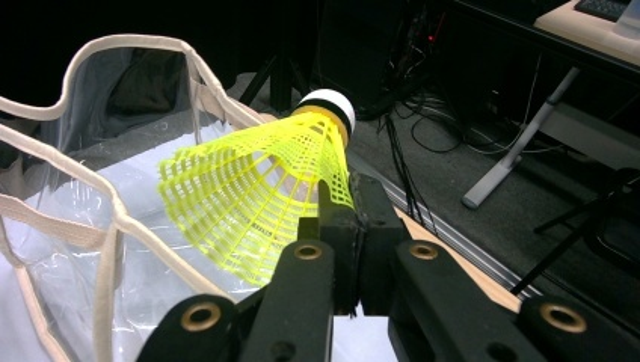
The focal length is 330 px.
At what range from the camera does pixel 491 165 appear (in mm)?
1576

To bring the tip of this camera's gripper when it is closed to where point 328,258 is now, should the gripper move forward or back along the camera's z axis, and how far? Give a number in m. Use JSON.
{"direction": "back", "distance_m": 0.043}

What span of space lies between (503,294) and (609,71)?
617 mm

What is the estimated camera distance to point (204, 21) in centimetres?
120.1

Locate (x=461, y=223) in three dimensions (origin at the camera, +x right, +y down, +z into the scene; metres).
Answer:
(0.565, 0.174, 1.305)

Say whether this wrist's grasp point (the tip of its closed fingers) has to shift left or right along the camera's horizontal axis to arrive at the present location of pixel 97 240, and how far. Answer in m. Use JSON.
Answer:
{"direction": "left", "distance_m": 0.154}

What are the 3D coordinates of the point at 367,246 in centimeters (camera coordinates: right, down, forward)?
(1.2, 1.6, 7.9)

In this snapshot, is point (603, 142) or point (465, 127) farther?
point (465, 127)

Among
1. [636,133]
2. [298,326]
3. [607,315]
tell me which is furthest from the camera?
[636,133]

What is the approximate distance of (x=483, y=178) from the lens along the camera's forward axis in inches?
57.25

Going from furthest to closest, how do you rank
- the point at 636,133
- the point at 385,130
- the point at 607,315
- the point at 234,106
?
the point at 385,130 > the point at 636,133 > the point at 607,315 > the point at 234,106

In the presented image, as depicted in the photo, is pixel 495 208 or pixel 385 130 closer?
pixel 495 208

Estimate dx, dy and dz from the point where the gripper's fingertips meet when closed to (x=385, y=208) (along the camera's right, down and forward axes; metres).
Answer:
(0.009, 0.001, -0.025)

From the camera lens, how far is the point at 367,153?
5.061ft

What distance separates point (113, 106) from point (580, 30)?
1.106 m

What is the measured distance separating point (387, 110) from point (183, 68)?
152.5cm

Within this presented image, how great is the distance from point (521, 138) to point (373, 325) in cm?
139.6

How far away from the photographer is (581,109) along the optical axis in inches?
50.42

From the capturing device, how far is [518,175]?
1548 mm

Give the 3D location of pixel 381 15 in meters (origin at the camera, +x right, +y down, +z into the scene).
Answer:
(0.260, -0.695, 1.377)

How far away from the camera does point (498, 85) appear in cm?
169.9

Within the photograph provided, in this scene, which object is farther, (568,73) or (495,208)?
(495,208)

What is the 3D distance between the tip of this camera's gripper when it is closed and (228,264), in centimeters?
6.1

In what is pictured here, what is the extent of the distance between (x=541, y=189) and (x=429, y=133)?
0.568 m

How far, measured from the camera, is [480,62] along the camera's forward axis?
1.562 m

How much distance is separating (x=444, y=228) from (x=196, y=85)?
1178mm

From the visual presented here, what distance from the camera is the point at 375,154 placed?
60.76 inches
